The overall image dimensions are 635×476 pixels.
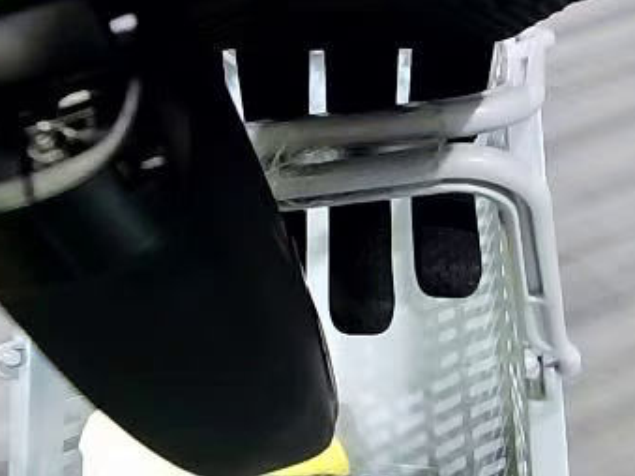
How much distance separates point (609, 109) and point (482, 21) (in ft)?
2.78

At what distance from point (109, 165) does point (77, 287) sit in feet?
0.05

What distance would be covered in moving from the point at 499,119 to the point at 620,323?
24.79 inches

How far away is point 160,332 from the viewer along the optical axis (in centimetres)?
6.7

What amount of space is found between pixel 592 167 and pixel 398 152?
0.73 m

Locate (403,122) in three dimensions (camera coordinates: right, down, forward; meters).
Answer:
(0.018, -0.025, 0.119)

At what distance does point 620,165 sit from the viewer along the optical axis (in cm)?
75.3

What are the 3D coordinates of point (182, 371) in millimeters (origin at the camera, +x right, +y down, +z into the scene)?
(-17, 17, 73)

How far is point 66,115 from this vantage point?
5.6 cm

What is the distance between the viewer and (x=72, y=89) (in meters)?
0.06

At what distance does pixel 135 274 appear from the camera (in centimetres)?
6.0

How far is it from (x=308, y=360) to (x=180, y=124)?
0.139 feet

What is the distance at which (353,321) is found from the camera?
133 millimetres

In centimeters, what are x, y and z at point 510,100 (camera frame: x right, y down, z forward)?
(4.2, -3.0, 12.3)

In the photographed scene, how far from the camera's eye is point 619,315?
657mm

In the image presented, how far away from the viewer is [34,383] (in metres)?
0.31

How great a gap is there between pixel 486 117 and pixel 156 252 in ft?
0.27

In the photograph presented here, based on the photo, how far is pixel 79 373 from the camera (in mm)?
69
